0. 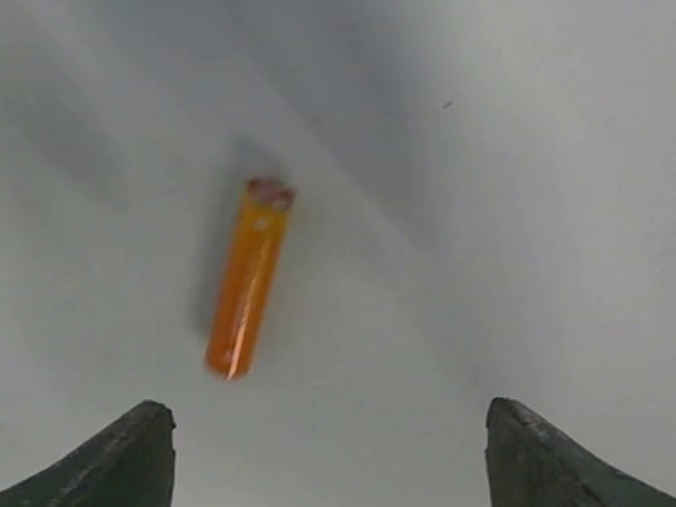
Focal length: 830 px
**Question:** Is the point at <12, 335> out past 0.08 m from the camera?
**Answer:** yep

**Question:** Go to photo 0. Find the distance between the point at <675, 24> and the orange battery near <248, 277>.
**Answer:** I get 0.092 m.

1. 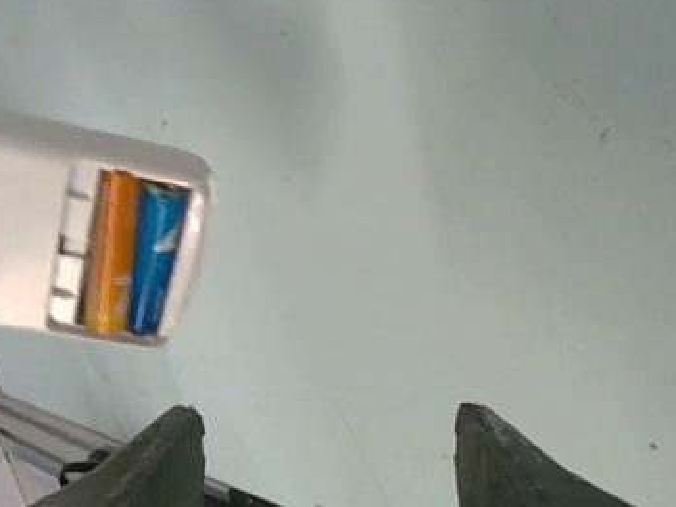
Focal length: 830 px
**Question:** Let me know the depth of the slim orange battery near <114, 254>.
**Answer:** Roughly 0.198 m from the viewpoint.

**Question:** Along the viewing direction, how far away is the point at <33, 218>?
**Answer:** 0.190 m or so.

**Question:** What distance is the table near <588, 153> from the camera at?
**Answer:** Estimated at 0.218 m.

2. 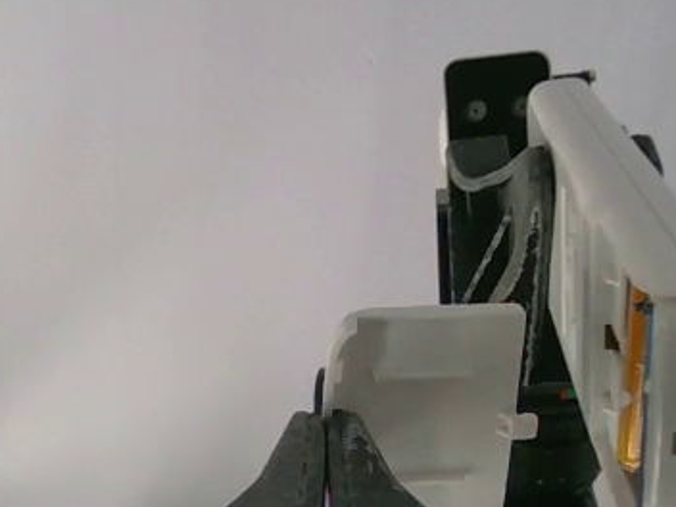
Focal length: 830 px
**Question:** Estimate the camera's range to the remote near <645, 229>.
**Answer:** Close to 0.132 m.

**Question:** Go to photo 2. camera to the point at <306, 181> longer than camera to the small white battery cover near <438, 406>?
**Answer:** yep

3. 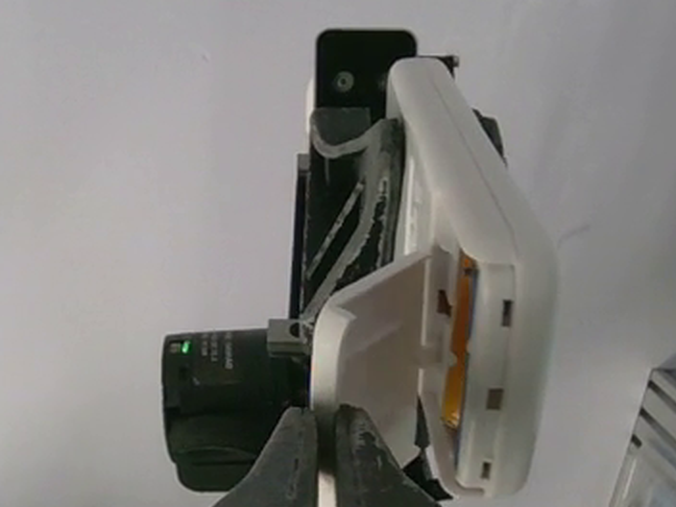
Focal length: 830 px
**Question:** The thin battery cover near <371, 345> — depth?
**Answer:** 0.146 m, roughly.

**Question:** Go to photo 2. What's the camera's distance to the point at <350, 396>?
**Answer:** Approximately 0.141 m.

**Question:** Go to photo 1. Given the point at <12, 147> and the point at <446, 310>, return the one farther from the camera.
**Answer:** The point at <446, 310> is deeper.

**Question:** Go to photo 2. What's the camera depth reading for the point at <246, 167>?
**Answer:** 0.667 m from the camera.

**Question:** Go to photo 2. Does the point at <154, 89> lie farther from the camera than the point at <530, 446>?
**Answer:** yep

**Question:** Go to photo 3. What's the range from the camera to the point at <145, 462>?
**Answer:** About 0.738 m.

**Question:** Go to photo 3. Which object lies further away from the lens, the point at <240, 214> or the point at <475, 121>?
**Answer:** The point at <240, 214> is the more distant one.

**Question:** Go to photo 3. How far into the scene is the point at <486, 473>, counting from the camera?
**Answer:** It's roughly 0.145 m from the lens.

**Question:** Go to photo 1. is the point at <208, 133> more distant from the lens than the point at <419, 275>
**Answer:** yep

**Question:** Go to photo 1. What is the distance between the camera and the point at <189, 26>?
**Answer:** Close to 0.314 m.

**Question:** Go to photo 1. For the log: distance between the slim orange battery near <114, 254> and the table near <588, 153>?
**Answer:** It's about 0.123 m.

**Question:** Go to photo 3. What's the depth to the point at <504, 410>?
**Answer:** About 0.136 m from the camera.

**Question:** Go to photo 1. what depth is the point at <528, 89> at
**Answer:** It's roughly 0.224 m from the lens.

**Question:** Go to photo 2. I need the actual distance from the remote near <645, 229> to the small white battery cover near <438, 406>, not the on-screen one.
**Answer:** Estimated: 0.045 m.

